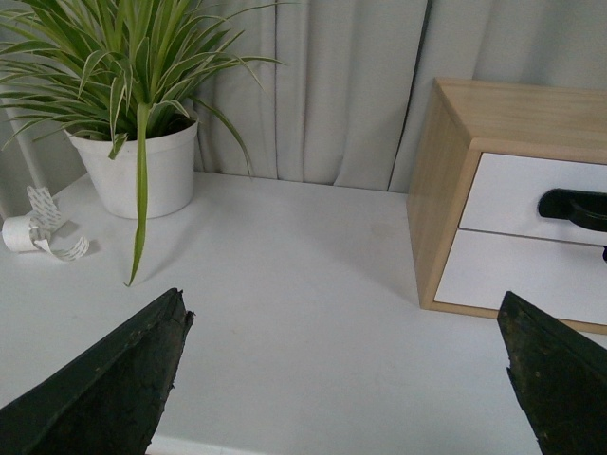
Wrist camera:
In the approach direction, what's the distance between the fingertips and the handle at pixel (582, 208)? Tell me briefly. Roughly 20.9 cm.
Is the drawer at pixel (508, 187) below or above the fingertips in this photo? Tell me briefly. In the photo, the drawer at pixel (508, 187) is above the fingertips.
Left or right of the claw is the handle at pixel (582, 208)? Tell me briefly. Right, no doubt.
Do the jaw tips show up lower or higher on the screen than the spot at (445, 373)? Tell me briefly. In the shot, the jaw tips appear higher than the spot at (445, 373).
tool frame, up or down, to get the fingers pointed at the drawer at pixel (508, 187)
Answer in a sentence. Move down.
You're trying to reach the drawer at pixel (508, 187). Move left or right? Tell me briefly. Hmm, right.
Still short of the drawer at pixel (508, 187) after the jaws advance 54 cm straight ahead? no
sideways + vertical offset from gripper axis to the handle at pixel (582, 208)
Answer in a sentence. The gripper should go 22.9 cm right and 7.5 cm down.
